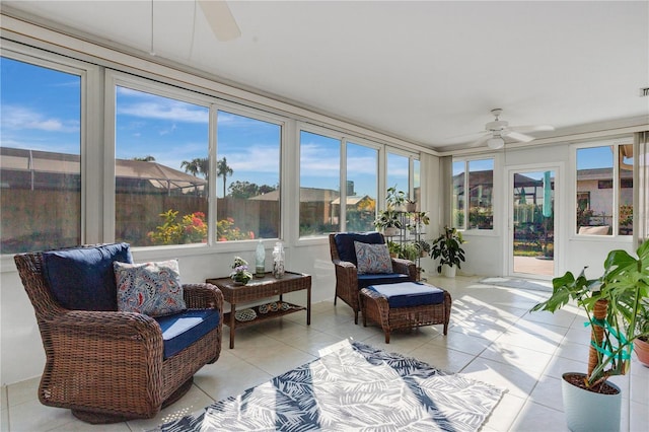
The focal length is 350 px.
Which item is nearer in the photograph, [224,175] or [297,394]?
[297,394]

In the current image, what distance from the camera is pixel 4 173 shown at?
2.43 metres

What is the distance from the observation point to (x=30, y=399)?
2.19 m

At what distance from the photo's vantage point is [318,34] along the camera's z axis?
2.64 metres

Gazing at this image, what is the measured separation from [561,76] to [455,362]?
2.87 meters

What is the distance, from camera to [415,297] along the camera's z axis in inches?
127

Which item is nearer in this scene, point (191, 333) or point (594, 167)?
point (191, 333)

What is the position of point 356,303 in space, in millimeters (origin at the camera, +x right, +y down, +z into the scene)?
(336, 922, 3656)

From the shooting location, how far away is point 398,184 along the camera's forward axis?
6109mm

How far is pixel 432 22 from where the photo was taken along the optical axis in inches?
96.7

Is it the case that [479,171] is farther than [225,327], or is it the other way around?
[479,171]

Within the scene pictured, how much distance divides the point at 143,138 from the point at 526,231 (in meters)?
6.02

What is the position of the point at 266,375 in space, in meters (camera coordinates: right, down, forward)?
(-0.42, 1.15, 2.51)

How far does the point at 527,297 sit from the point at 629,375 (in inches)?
92.1

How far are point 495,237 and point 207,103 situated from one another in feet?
17.6

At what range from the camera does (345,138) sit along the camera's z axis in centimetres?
504

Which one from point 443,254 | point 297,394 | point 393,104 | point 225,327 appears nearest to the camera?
point 297,394

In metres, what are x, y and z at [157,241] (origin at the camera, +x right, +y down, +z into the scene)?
(-1.53, 0.24, 3.18)

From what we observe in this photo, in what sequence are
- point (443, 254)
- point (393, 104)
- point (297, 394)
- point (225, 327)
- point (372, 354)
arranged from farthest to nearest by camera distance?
point (443, 254) → point (393, 104) → point (225, 327) → point (372, 354) → point (297, 394)

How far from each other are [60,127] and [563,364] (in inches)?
169

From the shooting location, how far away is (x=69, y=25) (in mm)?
2529

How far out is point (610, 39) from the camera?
2.65 meters

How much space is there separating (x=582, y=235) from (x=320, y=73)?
190 inches
